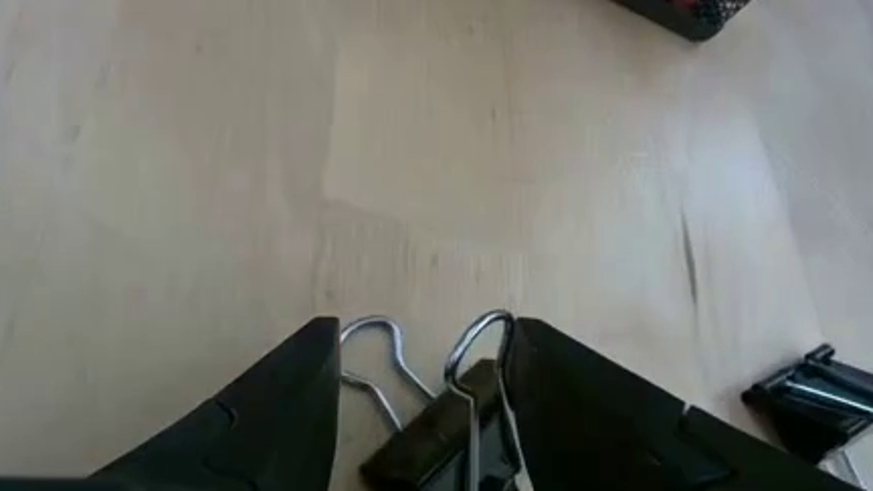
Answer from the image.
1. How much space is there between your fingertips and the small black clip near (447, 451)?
0.017 meters
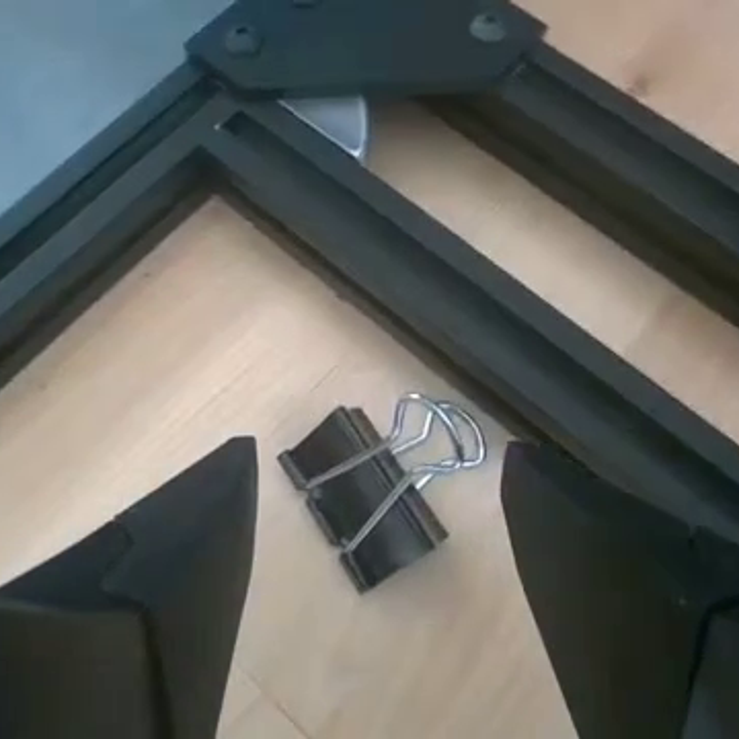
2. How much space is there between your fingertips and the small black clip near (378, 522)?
0.021 meters
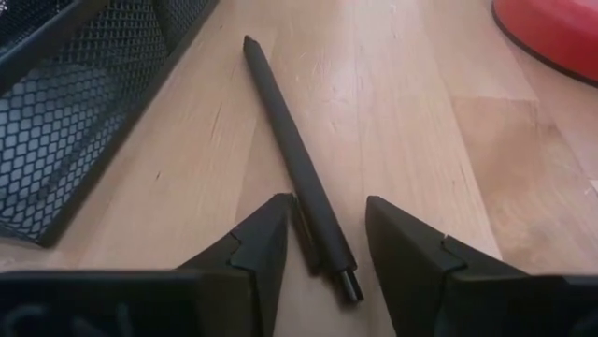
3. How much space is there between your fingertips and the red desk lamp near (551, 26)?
0.160 meters
